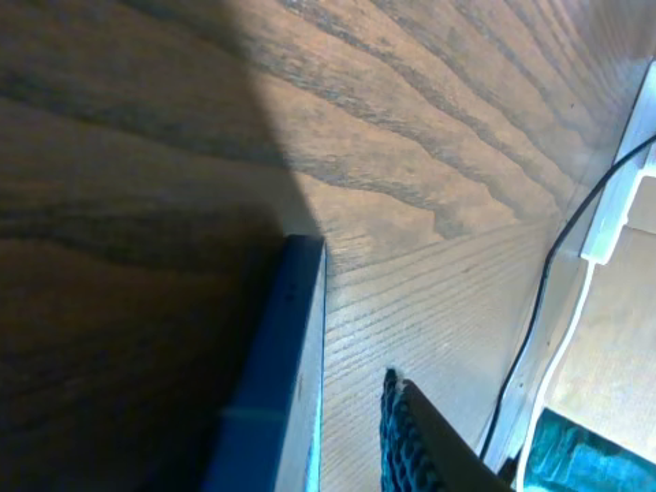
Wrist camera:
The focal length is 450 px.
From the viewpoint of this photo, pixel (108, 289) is 6.2 cm away.
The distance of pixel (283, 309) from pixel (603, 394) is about 100.7 cm.
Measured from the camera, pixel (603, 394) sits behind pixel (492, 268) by 64.8 cm.
